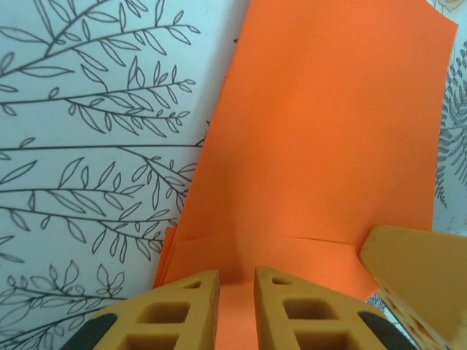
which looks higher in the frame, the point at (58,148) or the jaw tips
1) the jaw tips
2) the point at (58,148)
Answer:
2
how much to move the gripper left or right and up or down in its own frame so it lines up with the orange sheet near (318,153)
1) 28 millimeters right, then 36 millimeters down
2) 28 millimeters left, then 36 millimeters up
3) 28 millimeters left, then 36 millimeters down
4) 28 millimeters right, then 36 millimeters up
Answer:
4
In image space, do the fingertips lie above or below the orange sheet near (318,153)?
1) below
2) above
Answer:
1
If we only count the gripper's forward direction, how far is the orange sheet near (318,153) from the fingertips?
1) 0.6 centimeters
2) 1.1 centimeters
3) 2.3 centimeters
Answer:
3
